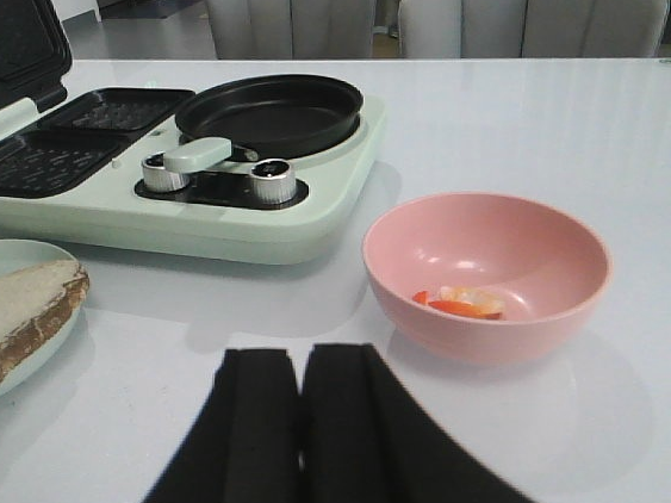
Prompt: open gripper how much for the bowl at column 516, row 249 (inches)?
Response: Around 4.7in, I'd say.

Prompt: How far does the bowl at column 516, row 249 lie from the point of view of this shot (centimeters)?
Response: 37.8cm, roughly.

